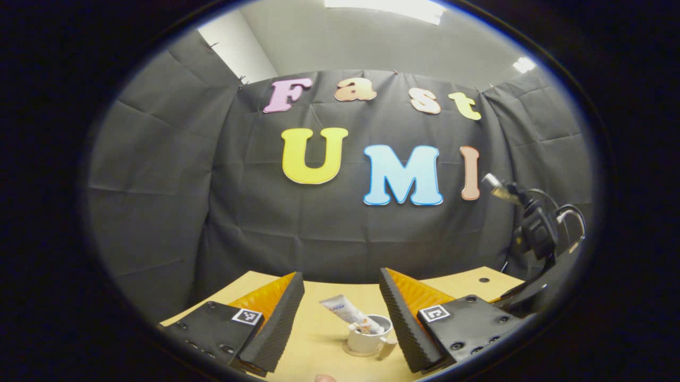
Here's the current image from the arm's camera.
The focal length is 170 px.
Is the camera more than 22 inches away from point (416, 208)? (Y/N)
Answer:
Y.
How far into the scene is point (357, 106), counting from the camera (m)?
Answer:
About 0.918 meters.
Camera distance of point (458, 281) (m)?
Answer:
About 0.554 meters.
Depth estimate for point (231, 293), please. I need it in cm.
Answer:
About 42.7 centimeters.
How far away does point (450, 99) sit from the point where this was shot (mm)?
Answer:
About 865 millimeters.
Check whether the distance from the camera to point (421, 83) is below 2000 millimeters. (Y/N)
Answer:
Y.
